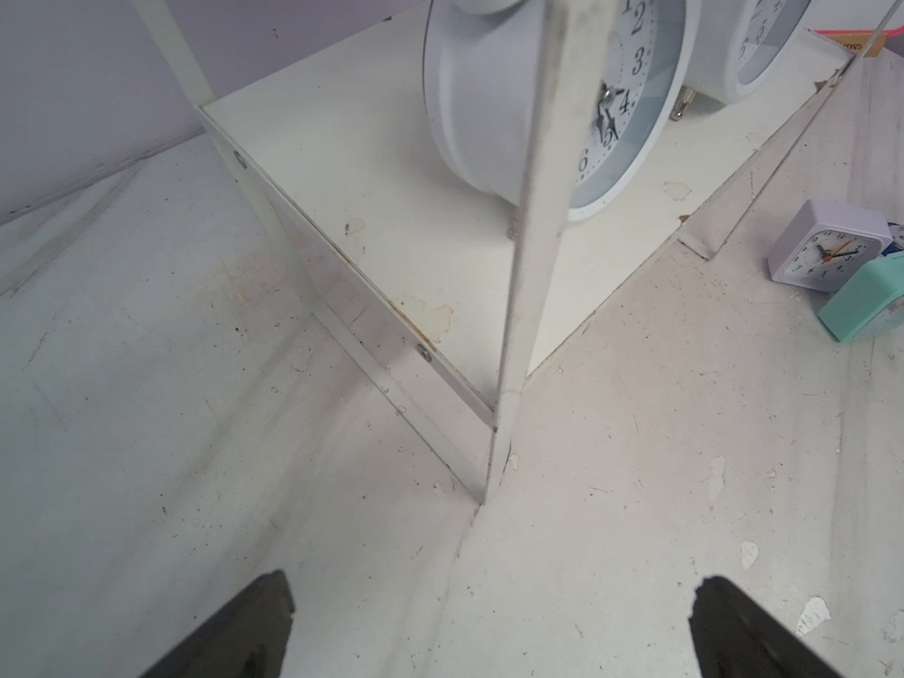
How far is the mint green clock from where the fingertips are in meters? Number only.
0.370
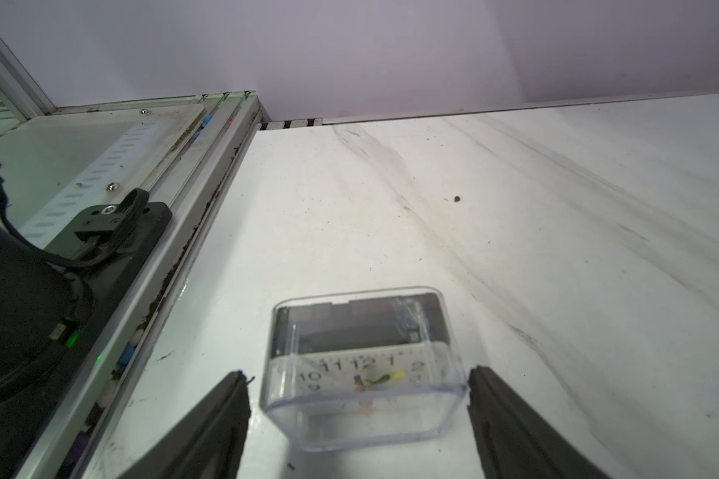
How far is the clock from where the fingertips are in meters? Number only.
0.014
